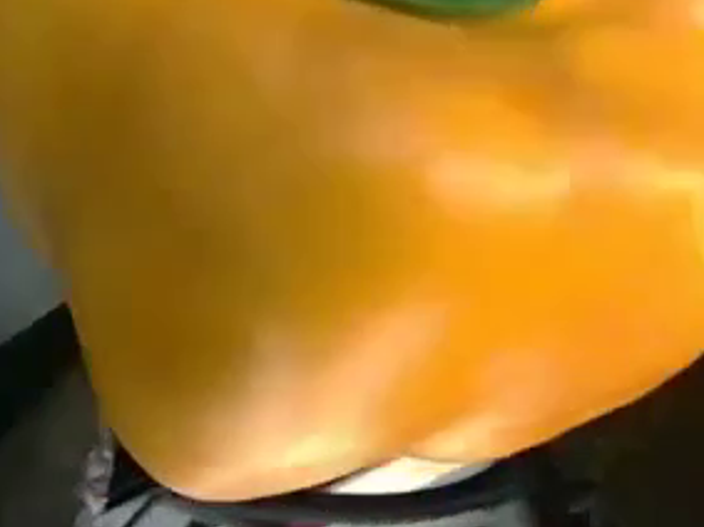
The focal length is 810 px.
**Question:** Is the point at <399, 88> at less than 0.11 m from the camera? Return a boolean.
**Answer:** True

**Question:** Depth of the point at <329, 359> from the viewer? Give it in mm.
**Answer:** Roughly 65 mm

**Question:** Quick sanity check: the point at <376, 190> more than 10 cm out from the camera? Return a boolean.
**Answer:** False

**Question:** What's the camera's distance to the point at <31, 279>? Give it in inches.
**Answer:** Roughly 6.2 in

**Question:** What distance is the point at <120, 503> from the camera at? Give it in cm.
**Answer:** Roughly 20.9 cm

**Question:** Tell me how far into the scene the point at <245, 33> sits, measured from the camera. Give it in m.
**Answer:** Roughly 0.064 m

